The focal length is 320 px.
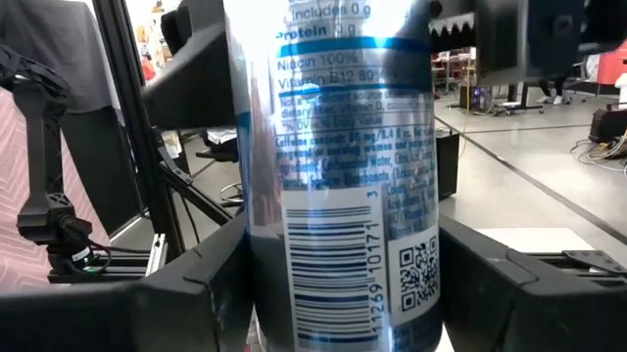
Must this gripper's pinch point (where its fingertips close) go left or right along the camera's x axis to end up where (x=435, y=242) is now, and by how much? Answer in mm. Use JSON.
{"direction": "right", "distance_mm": 20}

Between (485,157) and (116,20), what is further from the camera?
(485,157)

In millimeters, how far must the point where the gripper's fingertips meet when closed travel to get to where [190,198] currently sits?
502

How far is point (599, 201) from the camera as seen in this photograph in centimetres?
238.8

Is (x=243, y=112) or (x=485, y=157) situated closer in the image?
(x=243, y=112)

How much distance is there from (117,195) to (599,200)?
3827 millimetres

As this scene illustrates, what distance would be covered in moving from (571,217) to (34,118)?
2.90 metres

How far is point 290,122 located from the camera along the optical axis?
0.07m

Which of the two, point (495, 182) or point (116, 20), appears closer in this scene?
point (116, 20)

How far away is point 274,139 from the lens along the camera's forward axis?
0.07 meters

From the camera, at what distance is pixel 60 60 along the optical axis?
2112 mm

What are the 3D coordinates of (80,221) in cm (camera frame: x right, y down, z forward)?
(-45.5, 9.2, 62.2)

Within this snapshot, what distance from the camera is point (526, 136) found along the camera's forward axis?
13.104 ft

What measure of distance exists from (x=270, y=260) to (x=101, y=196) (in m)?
2.86

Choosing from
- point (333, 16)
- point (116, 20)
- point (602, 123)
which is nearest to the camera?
point (333, 16)

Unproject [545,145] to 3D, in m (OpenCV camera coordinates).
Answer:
(2.706, -0.347, 3.631)

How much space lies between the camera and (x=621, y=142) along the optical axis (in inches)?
122.86

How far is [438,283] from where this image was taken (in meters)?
0.08

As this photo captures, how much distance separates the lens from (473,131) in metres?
4.36

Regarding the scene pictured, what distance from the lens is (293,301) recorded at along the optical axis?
2.83 inches

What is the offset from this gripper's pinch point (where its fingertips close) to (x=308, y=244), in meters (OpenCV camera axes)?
(-0.011, -0.003, -0.040)

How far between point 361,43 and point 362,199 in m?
0.03

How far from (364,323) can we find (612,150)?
4335 millimetres

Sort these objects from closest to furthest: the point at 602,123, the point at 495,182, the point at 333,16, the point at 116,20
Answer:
the point at 333,16 < the point at 116,20 < the point at 495,182 < the point at 602,123

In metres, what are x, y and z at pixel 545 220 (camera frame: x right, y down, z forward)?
(1.660, 0.322, 2.228)

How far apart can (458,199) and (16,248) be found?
9.082 ft

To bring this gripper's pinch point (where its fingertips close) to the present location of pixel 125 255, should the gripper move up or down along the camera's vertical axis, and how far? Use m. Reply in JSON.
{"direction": "down", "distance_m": 0.159}
